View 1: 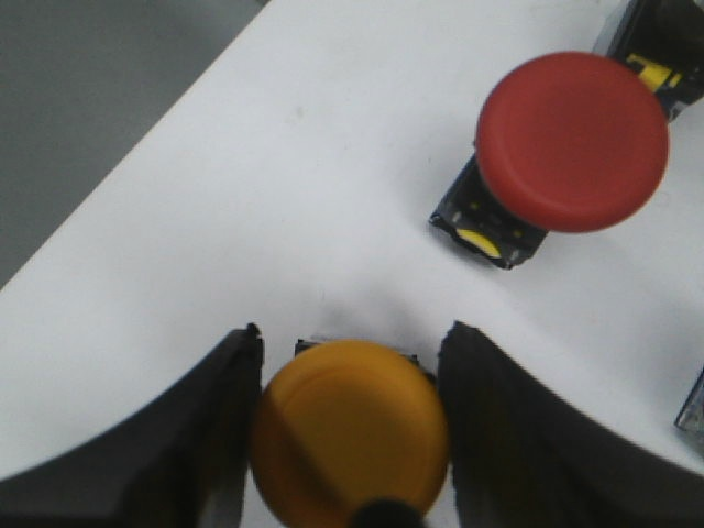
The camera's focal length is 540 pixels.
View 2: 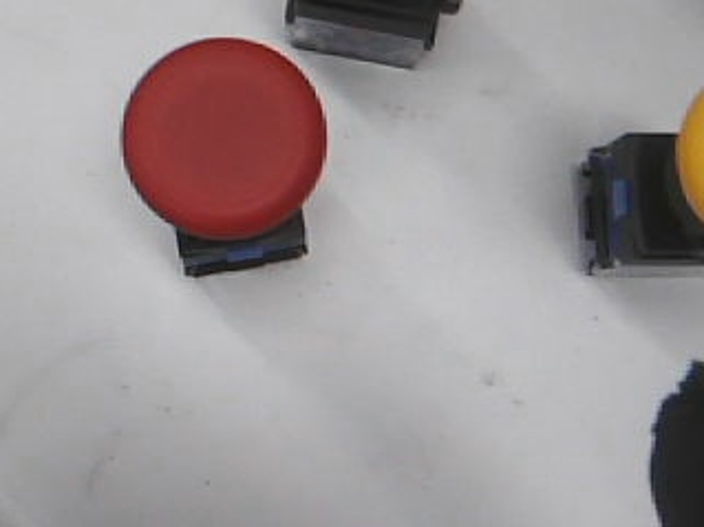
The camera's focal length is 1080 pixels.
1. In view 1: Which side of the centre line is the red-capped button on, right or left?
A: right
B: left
A
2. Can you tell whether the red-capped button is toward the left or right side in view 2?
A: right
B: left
B
